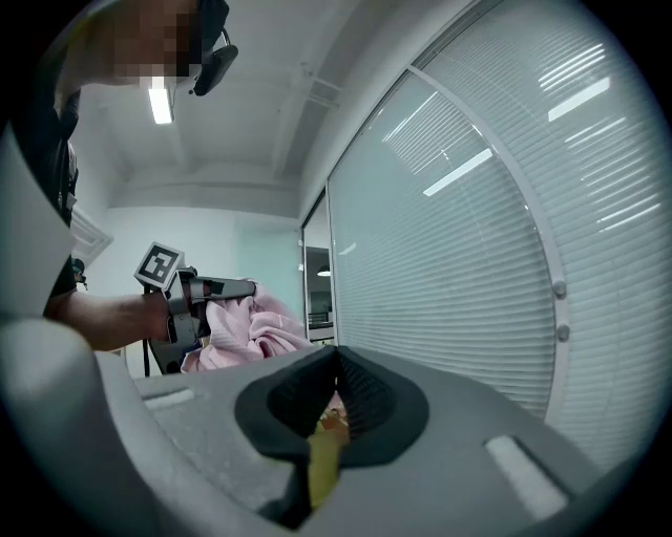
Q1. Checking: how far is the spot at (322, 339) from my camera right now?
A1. 92.0 inches

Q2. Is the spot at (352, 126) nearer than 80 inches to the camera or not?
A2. yes

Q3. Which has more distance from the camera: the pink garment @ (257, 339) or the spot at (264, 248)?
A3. the spot at (264, 248)

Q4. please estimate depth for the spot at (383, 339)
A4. 28.4 inches

